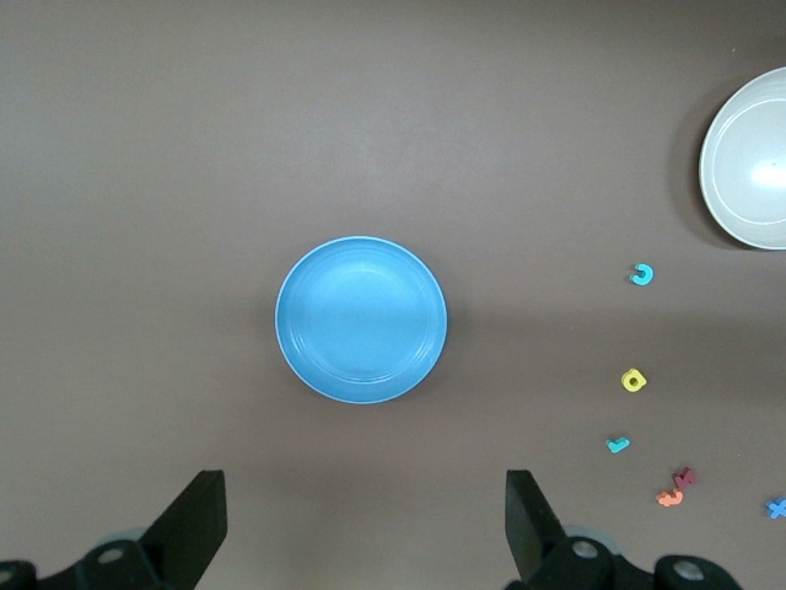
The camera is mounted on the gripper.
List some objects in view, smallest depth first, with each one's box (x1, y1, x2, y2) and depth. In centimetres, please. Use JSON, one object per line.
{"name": "white plate", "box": [700, 68, 786, 250], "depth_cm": 54.3}
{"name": "blue curved toy piece", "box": [630, 263, 655, 286], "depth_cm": 56.6}
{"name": "blue plate", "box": [275, 236, 447, 403], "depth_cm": 57.0}
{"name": "yellow toy piece", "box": [621, 368, 647, 392], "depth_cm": 59.0}

